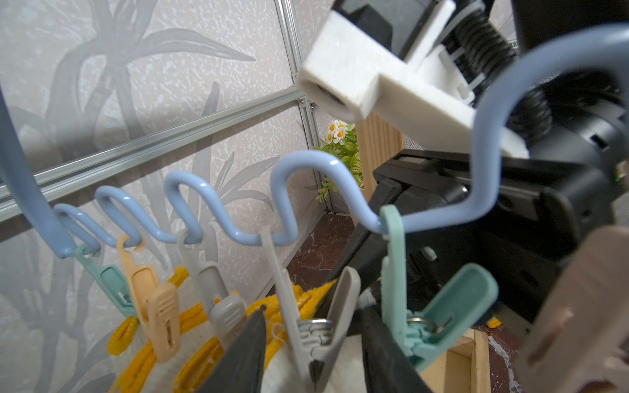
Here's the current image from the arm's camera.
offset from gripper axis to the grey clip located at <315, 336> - 0.0 in to the right and 0.2 in down
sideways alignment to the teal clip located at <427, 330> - 1.8 in to the right
